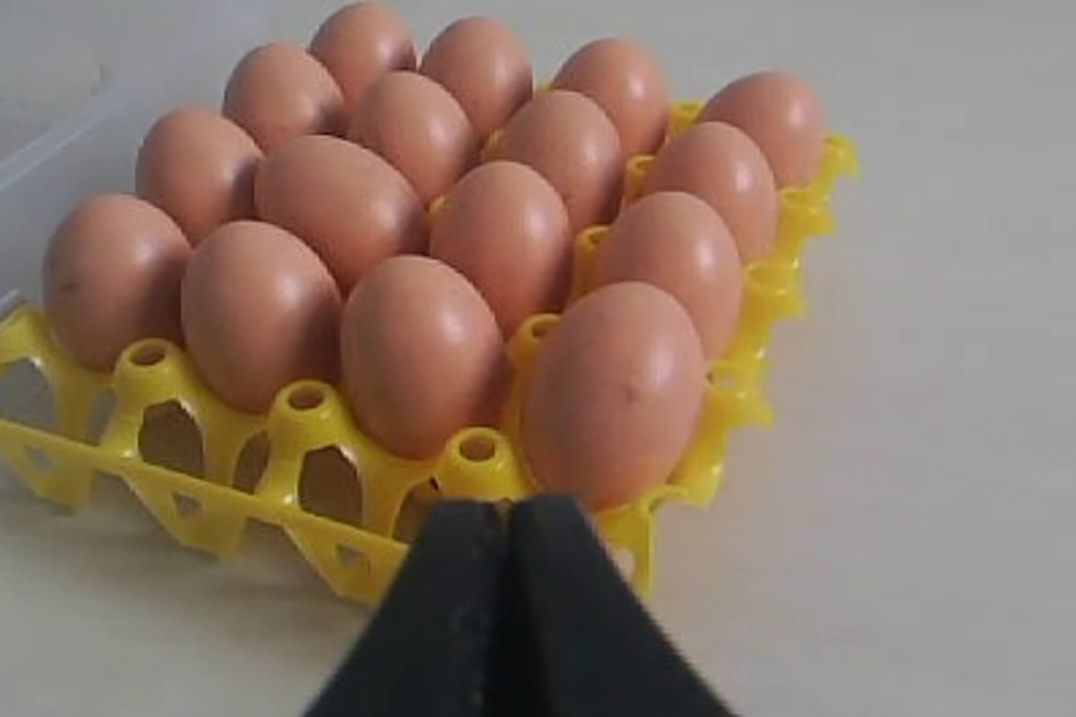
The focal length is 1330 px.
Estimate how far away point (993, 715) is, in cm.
31.3
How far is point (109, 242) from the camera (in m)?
0.363
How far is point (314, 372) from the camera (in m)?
0.347
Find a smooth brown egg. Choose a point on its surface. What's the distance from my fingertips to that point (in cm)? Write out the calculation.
Where the fingertips would meet: pixel (502, 599), depth ≈ 12.0 cm
Smooth brown egg: pixel (263, 304), depth ≈ 34.4 cm
Forward = object depth − fingertip depth = 34.4 − 12.0 = 22.4 cm
Right of the fingertips ≈ -5.9 cm
Down from the fingertips ≈ -1.3 cm
Distance = √(forward² + right² + down²) = √(22.4² + (-5.9)² + (-1.3)²) = 23.2 cm
